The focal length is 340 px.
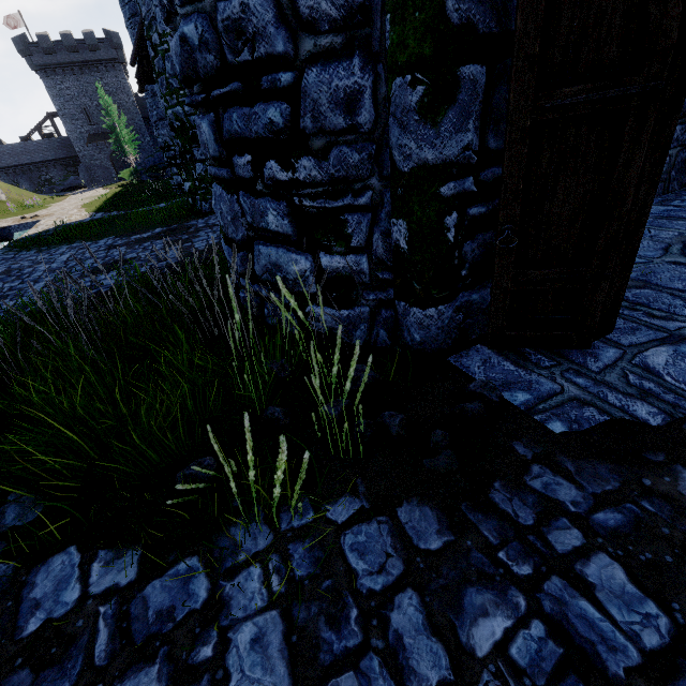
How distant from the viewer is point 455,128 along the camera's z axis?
2217mm

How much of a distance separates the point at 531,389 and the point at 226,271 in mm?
4903

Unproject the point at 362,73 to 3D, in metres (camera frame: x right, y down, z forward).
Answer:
(0.15, -2.04, 2.60)

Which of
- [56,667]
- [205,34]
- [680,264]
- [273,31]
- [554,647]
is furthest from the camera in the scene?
[680,264]

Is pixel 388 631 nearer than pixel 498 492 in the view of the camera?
Yes

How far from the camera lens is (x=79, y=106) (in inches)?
1847

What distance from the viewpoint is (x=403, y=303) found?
10.0 ft

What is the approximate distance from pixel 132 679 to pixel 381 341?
2781 mm

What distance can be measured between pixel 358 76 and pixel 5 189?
36985 millimetres

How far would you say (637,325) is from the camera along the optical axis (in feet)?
10.3

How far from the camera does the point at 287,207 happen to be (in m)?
3.20

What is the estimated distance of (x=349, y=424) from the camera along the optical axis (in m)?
2.61

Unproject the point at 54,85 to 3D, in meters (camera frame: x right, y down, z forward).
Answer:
(-37.92, -33.84, 45.03)

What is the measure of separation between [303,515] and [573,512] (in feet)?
4.87

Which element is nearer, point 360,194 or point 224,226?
point 360,194

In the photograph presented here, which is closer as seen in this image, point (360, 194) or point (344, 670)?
point (344, 670)

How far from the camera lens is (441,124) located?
7.14ft

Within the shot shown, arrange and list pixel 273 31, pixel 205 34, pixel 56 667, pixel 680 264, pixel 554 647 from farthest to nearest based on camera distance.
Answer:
pixel 680 264 → pixel 205 34 → pixel 273 31 → pixel 56 667 → pixel 554 647

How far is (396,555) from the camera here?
1781 mm

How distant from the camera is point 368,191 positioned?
2.91m

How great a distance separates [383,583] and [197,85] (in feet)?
14.6

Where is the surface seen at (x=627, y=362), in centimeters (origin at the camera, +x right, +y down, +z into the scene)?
(228, 16, 275)

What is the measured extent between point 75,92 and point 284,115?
64.4 m
